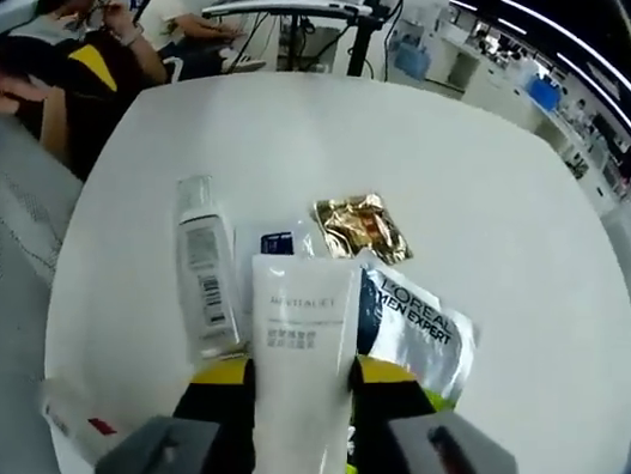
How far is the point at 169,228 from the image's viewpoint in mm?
168

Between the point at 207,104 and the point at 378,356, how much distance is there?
12.93 inches

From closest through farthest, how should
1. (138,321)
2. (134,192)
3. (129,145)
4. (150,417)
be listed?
(150,417) → (138,321) → (134,192) → (129,145)

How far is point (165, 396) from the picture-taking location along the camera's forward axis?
106 mm

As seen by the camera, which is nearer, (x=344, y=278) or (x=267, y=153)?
(x=344, y=278)

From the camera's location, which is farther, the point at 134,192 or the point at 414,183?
the point at 414,183

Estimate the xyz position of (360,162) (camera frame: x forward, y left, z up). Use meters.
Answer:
(0.240, -0.045, 0.074)

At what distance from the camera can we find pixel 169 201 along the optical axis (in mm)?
182

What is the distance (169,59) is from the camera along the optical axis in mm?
835

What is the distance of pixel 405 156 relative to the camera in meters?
0.26

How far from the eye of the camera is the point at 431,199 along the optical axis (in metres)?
0.23

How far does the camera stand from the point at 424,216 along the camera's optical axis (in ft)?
0.70

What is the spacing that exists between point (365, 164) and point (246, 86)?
0.22 m

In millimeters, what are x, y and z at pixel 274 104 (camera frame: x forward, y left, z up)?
(283, 50, 167)

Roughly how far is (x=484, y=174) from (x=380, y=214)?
8.17 inches

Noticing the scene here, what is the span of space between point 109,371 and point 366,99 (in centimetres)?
42.2

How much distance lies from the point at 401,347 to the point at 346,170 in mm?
159

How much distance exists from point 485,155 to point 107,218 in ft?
1.60

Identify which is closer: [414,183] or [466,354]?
[466,354]

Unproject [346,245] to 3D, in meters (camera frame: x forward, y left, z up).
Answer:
(0.180, -0.022, -0.006)

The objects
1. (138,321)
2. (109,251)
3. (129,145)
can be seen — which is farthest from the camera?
(129,145)

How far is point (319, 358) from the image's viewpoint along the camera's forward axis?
0.337 ft

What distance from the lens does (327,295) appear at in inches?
4.28
